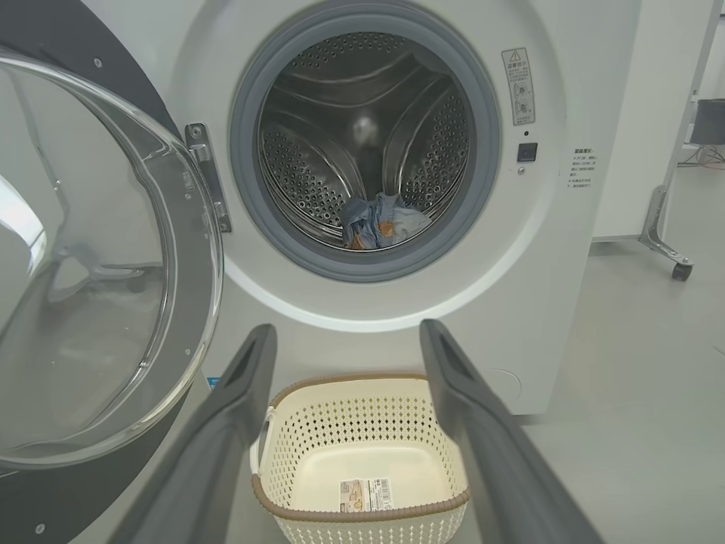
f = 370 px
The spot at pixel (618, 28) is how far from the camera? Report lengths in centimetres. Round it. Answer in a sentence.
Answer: The estimated depth of the spot at pixel (618, 28) from the camera is 39 centimetres.
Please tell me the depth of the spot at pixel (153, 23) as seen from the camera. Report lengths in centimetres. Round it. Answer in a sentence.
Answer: In this image, the depth of the spot at pixel (153, 23) is roughly 36 centimetres.
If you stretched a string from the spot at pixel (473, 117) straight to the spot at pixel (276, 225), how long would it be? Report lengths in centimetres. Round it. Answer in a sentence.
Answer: The segment joining the spot at pixel (473, 117) and the spot at pixel (276, 225) has a length of 27 centimetres.
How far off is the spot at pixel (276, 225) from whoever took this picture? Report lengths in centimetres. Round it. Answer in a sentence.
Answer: The camera sees the spot at pixel (276, 225) at a depth of 49 centimetres.
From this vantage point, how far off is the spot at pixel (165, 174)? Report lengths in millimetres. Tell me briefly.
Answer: The depth of the spot at pixel (165, 174) is 349 millimetres.
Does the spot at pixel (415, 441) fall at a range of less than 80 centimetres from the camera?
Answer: Yes
